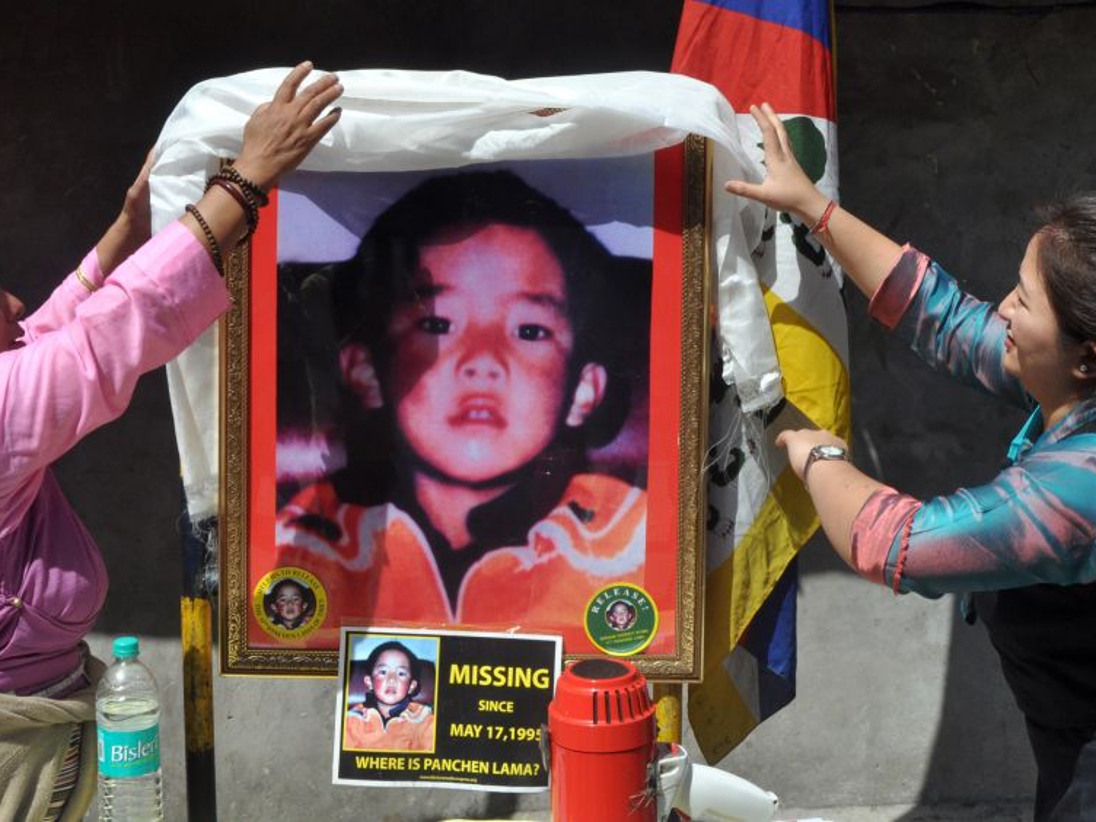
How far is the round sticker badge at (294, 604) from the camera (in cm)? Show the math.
Opposite edges: (251, 604), (327, 604)
Real size ≈ 14.1 cm
Apparent size = 327 - 251 = 76 px
Focal length ≈ 1200 px
Depth = focal length · real size / apparent size = 1200 · 14.1 / 76 = 222.6 cm
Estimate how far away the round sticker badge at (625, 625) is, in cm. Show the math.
Opposite edges: (621, 582), (621, 657)
Real size ≈ 13.8 cm
Apparent size = 657 - 582 = 75 px
Depth = focal length · real size / apparent size = 1200 · 13.8 / 75 = 220.8 cm
